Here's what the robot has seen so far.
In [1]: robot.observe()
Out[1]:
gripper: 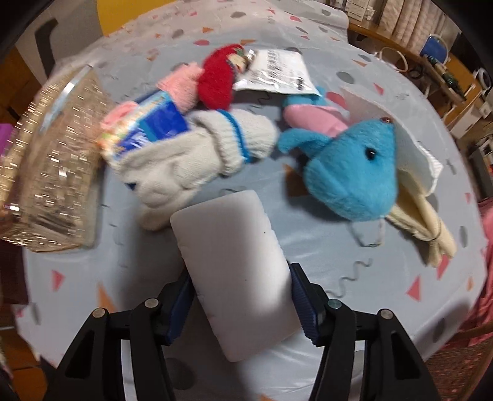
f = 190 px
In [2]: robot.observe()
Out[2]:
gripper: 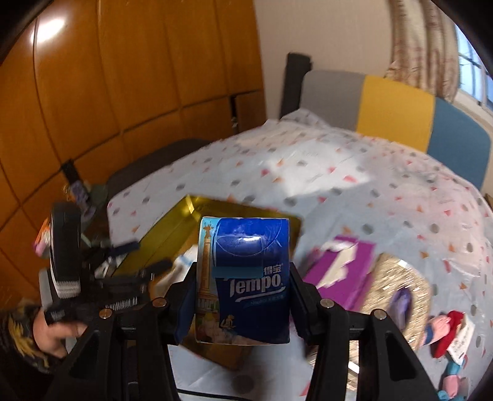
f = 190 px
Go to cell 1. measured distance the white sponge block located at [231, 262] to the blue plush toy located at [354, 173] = 0.091 m
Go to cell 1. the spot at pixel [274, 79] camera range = 0.155 m
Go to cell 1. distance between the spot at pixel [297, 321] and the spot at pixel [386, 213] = 0.094 m
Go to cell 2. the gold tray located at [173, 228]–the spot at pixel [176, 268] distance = 0.148 m
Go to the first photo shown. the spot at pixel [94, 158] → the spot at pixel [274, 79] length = 0.189 m
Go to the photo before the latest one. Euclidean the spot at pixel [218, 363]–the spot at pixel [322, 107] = 0.229 m
